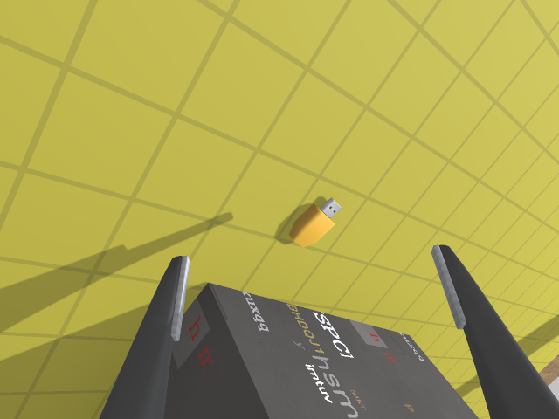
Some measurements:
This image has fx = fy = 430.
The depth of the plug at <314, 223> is 181 millimetres.
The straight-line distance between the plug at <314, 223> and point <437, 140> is 70 millimetres.
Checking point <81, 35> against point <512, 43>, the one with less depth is point <81, 35>.
